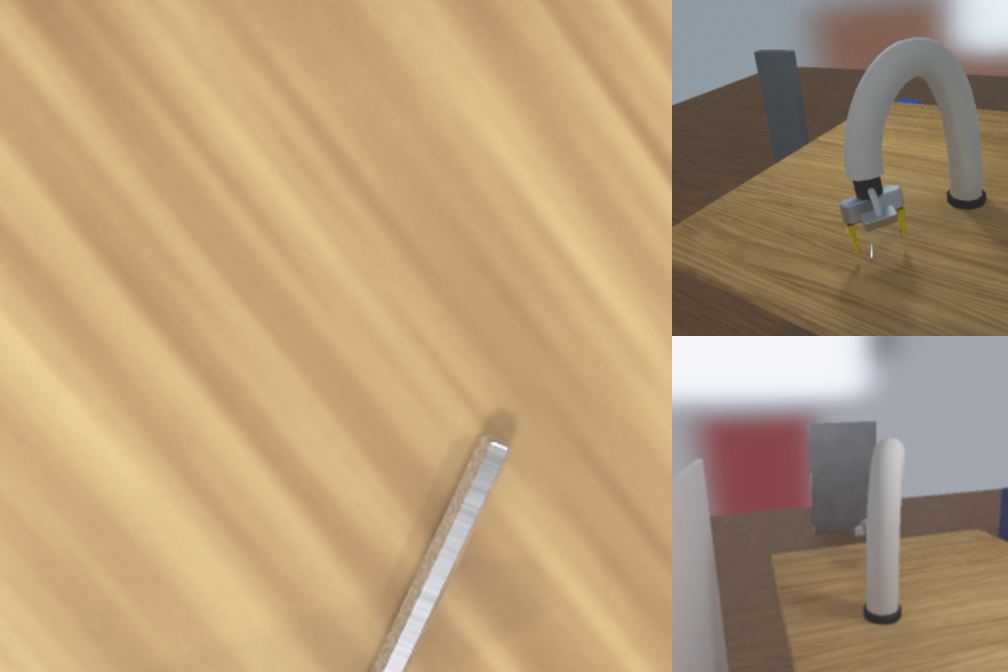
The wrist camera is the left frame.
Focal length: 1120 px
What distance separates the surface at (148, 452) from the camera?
104 mm
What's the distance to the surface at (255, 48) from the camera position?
96 mm
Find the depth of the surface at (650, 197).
98 mm
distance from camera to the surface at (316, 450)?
104 mm
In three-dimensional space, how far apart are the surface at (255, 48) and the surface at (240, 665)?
58 mm
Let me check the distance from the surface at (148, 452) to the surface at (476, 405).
31 mm
